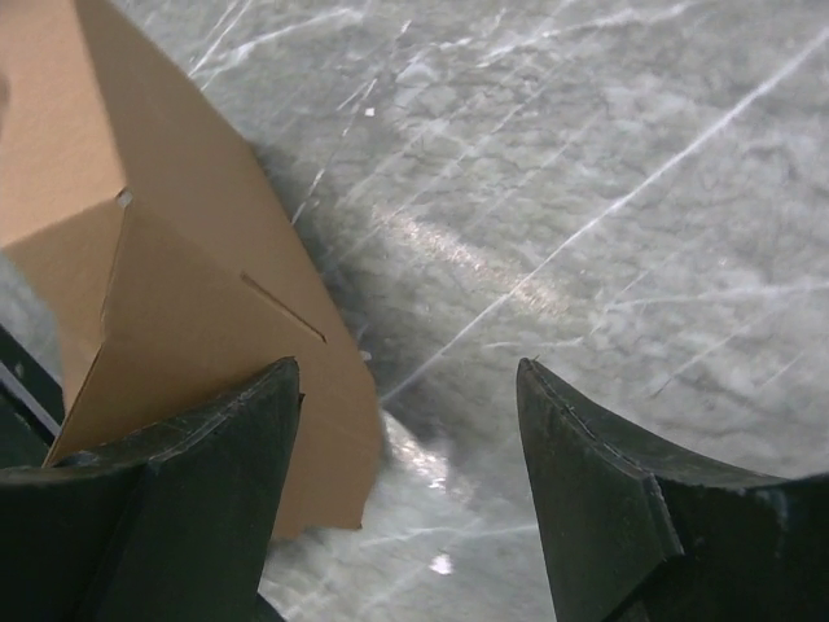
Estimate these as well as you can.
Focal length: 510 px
In the left-right direction, how far is the paper box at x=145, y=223 from the fingers?
=> 2.3 in left
